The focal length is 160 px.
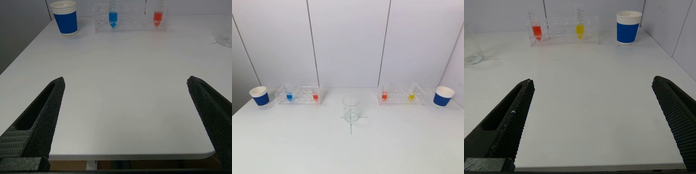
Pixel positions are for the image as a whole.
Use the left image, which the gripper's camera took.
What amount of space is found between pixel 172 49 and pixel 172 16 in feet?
0.965

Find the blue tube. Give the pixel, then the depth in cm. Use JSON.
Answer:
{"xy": [113, 17], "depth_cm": 51.9}

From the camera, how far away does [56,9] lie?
46.2cm

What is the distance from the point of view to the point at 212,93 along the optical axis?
95mm

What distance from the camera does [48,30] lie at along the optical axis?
1.844 ft

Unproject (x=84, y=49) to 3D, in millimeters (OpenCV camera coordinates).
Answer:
(-90, -107, 442)

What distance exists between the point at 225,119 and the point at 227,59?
384 millimetres

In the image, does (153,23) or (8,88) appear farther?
(153,23)

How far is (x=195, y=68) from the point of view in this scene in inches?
14.07

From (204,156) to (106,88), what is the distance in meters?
0.196

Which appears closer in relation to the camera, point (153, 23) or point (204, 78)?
point (204, 78)

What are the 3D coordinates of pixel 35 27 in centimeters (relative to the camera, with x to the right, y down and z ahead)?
(-39.2, -29.1, 75.0)

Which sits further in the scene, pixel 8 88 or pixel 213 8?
pixel 213 8

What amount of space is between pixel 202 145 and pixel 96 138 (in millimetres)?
151

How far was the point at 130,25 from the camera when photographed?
20.94 inches

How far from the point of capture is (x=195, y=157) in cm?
21.1

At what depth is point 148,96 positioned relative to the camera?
29.4cm

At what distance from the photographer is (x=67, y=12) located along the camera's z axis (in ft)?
1.544
